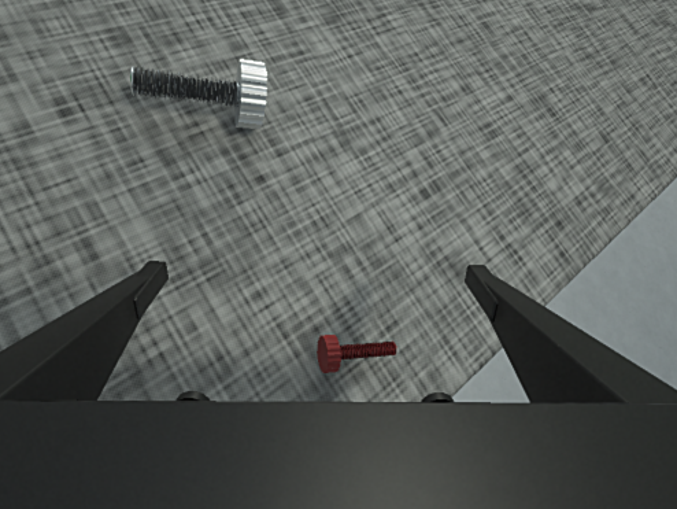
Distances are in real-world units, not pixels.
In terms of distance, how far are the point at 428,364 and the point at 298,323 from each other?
63 mm

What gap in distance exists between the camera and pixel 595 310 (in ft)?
3.997

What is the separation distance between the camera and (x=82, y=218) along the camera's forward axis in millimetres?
147

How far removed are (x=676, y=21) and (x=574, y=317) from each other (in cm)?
98.1

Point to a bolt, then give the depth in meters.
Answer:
[335,353], 0.152 meters

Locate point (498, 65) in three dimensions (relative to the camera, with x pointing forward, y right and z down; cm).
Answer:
(26.0, 10.8, -12.8)

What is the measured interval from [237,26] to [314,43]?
42mm

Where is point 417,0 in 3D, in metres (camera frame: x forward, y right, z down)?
(0.251, 0.052, -0.168)

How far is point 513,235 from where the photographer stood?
220mm

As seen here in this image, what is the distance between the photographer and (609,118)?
28.4 cm

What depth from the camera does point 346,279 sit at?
7.01 inches

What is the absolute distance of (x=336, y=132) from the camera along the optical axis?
19.9 centimetres

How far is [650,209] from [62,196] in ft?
5.953

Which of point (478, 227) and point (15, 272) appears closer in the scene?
point (15, 272)

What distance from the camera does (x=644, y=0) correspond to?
360mm

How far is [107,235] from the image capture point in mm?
149
